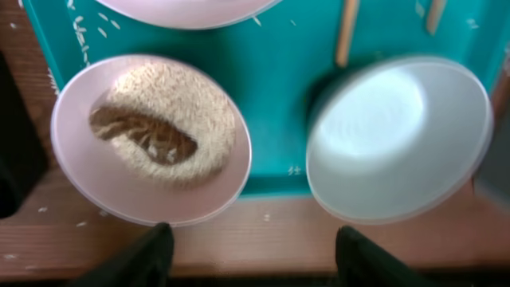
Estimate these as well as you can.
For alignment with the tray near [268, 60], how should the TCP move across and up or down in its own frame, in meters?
right: 0.009 m, up: 0.045 m

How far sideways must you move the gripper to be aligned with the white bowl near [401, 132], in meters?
right: 0.119 m

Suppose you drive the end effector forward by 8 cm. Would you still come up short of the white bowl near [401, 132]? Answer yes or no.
yes

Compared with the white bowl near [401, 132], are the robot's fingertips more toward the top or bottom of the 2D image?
bottom

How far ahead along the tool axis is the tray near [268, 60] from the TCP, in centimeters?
11.8 cm

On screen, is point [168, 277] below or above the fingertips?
below

